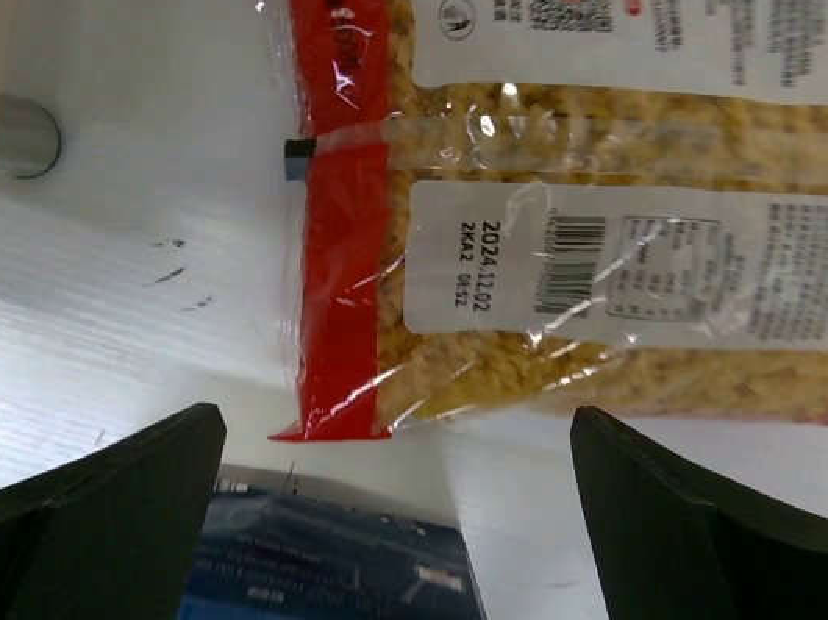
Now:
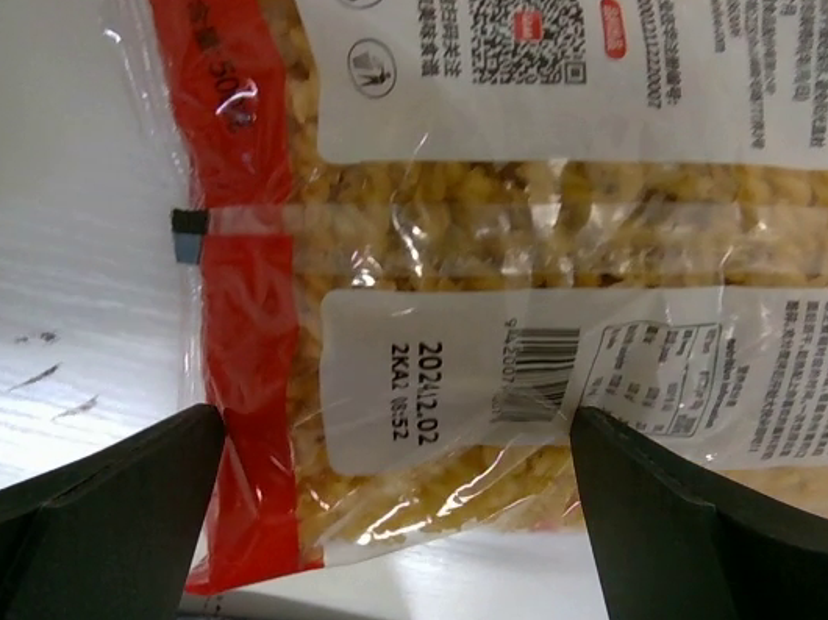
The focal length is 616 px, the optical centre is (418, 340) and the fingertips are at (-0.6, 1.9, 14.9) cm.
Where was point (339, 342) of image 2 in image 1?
[423, 218]
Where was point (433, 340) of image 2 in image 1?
[493, 219]
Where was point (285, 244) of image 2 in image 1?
[381, 150]
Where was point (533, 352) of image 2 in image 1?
[569, 235]
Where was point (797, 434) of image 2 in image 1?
[786, 319]
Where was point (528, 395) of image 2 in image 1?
[566, 274]
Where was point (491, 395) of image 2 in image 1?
[536, 274]
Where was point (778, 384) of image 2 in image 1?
[768, 273]
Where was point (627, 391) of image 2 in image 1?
[650, 282]
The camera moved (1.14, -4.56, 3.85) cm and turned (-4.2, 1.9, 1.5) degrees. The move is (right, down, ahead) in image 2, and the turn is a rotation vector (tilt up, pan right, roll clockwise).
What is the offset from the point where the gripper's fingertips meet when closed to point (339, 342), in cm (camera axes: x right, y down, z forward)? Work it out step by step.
In image 1: (423, 218)
Lens distortion: small
With the camera's turn undone = (423, 218) rotated by (4.2, -1.9, -1.5) degrees = (399, 170)
Shift in y = 170 - 342 = -172 px
Pixels from centre = 170 - 340 = -170 px
Depth = (focal length * move down - pixels from centre * move ahead) / shift = (616 * (-4.56) - (-170) * 3.85) / (-172) = (-2808.96 - (-654.5)) / (-172) = -2154.46 / (-172) = 12.5 cm
Right of the camera = (x - centre x) * depth / focal length = (339 - 418) * 12.5 / 616 = -1.6 cm
Down from the camera = (y - centre y) * depth / focal length = (342 - 340) * 12.5 / 616 = 0.0 cm
Offset = (right, down, depth) - fingertips = (-1.6, 0.0, 12.5) - (-0.6, 1.9, 14.9) = (-1.0, -1.9, -2.4) cm
Would closing now pinch that exact spot? no
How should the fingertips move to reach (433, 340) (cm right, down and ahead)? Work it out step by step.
In image 1: (493, 219)
Lens distortion: small
With the camera's turn undone = (493, 219) rotated by (4.2, -1.9, -1.5) degrees = (470, 170)
Shift in y = 170 - 340 = -170 px
Pixels from centre = 170 - 340 = -170 px
Depth = (focal length * move down - pixels from centre * move ahead) / shift = (616 * (-4.56) - (-170) * 3.85) / (-170) = (-2808.96 - (-654.5)) / (-170) = -2154.46 / (-170) = 12.7 cm
Right of the camera = (x - centre x) * depth / focal length = (433 - 418) * 12.7 / 616 = 0.3 cm
Down from the camera = (y - centre y) * depth / focal length = (340 - 340) * 12.7 / 616 = 0.0 cm
Offset = (right, down, depth) - fingertips = (0.3, 0.0, 12.7) - (-0.6, 1.9, 14.9) = (0.9, -1.9, -2.2) cm
Would closing now pinch that exact spot? no
